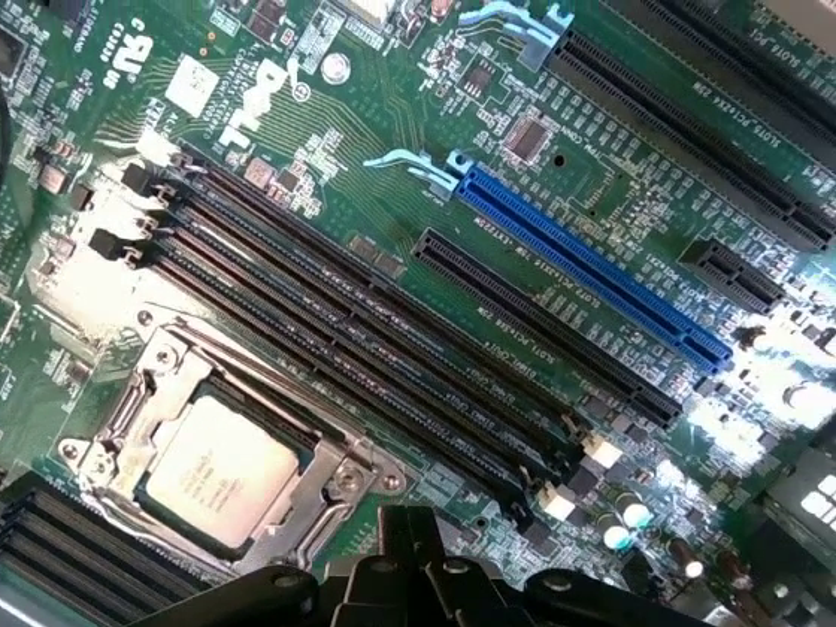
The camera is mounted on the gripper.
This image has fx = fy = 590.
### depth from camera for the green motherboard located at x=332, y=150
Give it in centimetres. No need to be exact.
about 17cm

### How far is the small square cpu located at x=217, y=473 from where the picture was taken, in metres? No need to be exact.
about 0.19m

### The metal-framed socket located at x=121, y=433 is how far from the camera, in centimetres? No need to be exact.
about 19cm

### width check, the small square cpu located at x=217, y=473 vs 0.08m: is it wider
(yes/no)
no

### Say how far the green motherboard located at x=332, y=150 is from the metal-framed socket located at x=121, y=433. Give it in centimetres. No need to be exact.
about 11cm

